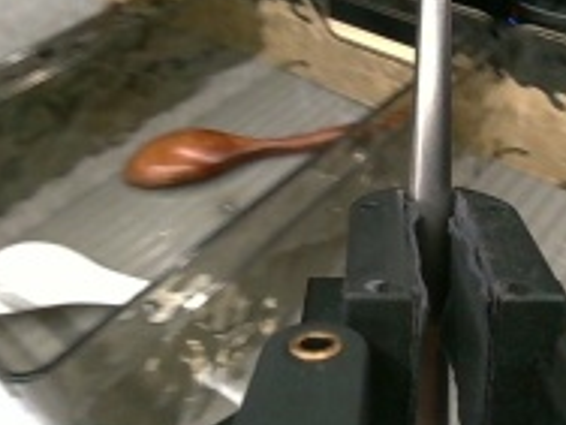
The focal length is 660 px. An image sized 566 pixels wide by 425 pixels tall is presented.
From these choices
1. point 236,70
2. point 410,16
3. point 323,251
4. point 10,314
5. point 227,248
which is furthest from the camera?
point 236,70

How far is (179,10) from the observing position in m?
0.387

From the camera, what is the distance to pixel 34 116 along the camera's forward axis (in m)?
0.351

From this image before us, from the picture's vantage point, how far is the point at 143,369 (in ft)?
0.754

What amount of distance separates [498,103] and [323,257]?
13.4 cm

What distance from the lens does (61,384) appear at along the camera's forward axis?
0.206 m

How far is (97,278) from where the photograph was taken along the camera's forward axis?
12.19 inches

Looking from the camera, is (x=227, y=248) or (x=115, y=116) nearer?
(x=227, y=248)

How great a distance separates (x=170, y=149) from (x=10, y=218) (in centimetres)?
9.0

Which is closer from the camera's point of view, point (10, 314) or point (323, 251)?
point (323, 251)

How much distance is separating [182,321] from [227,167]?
14.8 cm

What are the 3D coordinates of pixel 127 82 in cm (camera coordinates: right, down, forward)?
(-8.7, -7.4, 38.4)

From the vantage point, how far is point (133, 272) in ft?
1.067

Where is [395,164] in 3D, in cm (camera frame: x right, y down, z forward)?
(5.0, -2.1, 28.7)

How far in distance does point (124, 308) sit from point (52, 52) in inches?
7.40

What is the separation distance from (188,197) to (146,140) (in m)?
0.060

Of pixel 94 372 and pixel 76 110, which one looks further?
pixel 76 110

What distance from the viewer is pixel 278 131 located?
39.0cm

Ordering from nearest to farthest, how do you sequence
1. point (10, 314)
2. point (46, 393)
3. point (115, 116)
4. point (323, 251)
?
point (46, 393)
point (323, 251)
point (10, 314)
point (115, 116)

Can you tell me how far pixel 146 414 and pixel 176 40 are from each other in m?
0.231

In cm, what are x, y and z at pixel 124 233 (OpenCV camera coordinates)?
(-7.9, 1.1, 34.6)

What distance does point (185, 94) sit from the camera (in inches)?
16.38

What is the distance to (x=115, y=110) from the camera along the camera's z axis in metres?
0.384
